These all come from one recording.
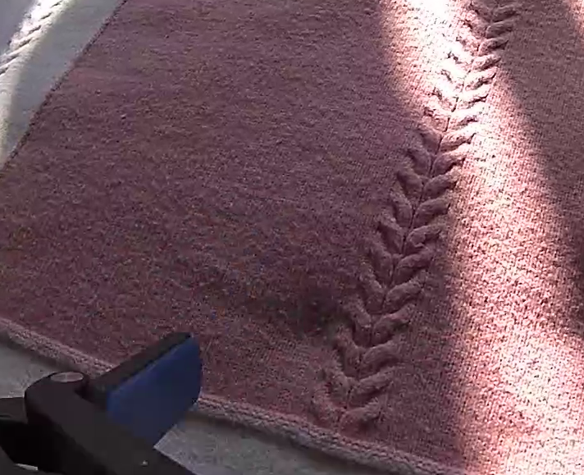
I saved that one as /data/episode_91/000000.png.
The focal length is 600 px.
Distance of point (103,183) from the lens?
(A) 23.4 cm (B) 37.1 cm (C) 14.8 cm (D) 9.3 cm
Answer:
(A)
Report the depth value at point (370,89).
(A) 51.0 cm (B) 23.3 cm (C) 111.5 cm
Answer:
(B)
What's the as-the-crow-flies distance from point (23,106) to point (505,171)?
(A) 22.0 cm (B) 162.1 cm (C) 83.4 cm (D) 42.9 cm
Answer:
(A)
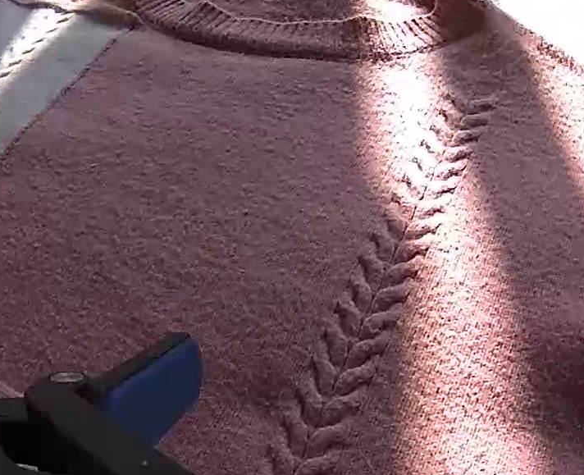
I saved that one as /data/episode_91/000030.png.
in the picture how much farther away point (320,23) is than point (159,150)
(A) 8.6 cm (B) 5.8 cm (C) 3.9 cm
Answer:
(C)
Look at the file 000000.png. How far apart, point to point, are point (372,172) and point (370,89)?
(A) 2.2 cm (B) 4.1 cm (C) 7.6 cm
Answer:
(B)
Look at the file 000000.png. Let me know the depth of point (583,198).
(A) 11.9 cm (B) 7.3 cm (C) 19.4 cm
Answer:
(C)
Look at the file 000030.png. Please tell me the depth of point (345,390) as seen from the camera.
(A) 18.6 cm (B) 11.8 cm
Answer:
(A)
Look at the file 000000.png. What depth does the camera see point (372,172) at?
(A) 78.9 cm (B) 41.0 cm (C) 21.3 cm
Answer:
(C)
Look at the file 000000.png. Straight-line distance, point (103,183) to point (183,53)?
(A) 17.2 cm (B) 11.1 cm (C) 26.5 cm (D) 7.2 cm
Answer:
(D)
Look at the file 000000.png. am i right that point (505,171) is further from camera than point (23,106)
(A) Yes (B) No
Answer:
(B)
